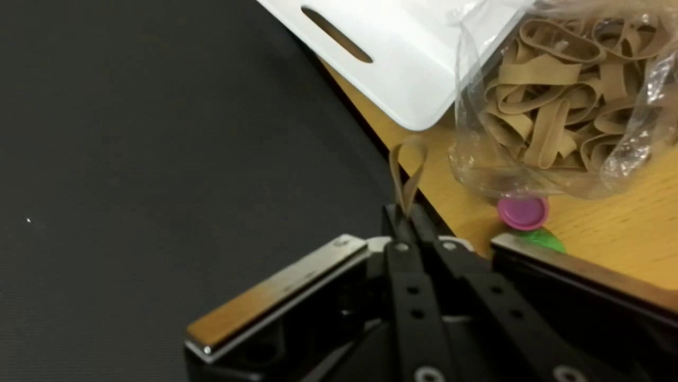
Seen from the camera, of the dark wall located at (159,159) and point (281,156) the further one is point (281,156).
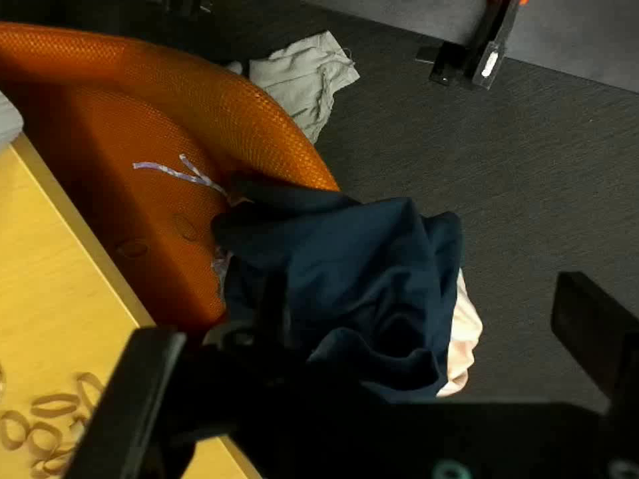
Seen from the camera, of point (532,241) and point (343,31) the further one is point (532,241).
